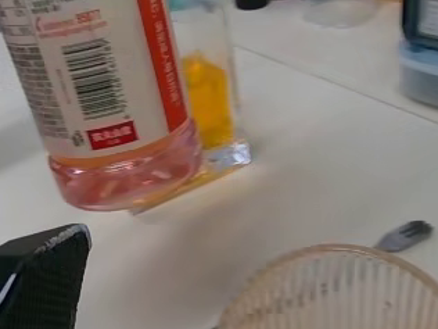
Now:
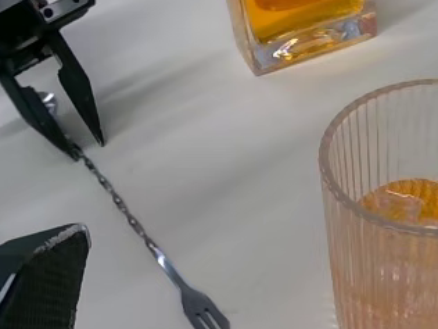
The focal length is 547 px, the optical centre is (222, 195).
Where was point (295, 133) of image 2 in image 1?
[181, 277]
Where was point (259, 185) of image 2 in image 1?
out of view
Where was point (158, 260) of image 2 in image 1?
out of view
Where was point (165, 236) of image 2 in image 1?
out of view
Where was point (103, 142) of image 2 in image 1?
out of view
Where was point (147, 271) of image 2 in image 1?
out of view
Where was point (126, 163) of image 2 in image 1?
out of view
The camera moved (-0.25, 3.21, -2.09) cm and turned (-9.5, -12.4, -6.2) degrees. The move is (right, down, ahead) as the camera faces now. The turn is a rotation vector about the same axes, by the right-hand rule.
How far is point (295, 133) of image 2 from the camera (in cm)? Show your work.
Match in image 1: (181, 277)
Lens distortion: small
With the camera's turn undone = (181, 277) rotated by (9.5, 12.4, 6.2) degrees = (296, 187)
Shift in y = 187 − 133 = 54 px
Pixels from centre = 187 − 195 = -8 px
Depth = (focal length × move down − pixels from centre × move ahead) / shift = (547 × 3.21 − (-8) × (-2.09)) / 54 = (1755.87 − 16.72) / 54 = 1739.15 / 54 = 32.2 cm
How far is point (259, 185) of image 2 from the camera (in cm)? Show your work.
Match in image 1: out of view, so can't triangulate
Depth by eye ≈ 29.9 cm
